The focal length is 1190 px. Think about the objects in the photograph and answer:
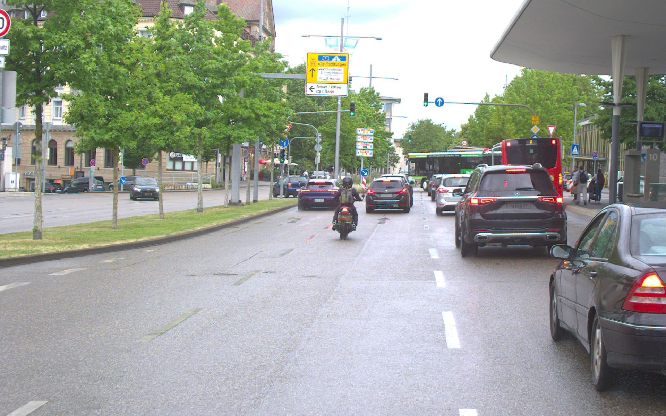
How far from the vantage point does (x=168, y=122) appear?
107 ft

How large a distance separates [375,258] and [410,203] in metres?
24.5

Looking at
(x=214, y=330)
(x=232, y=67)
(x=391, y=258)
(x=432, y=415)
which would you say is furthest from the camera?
(x=232, y=67)

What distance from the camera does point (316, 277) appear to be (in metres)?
19.1

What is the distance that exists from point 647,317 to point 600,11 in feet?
120

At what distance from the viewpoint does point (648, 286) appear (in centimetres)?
764

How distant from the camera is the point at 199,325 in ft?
42.6

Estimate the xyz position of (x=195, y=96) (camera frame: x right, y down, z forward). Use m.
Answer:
(-4.42, -3.48, 38.69)

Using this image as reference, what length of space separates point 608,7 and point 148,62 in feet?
58.3

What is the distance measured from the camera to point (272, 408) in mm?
8384

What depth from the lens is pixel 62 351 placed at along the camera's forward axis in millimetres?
10855

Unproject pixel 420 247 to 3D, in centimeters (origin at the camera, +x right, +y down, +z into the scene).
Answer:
(201, 98, 2656)

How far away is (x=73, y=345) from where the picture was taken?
11370mm

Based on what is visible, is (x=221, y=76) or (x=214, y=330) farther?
(x=221, y=76)

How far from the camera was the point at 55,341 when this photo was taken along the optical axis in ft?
38.1

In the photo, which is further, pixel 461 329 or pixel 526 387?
pixel 461 329

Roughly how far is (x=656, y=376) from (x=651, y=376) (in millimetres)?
33

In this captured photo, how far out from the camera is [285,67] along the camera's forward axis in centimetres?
5580

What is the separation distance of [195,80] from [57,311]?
83.0 ft

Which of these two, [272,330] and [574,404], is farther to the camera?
[272,330]

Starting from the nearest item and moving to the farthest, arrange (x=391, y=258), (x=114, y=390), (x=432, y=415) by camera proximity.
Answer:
(x=432, y=415) → (x=114, y=390) → (x=391, y=258)

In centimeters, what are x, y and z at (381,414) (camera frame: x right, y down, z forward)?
(35, 145, 825)

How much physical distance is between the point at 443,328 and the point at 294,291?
15.9 feet
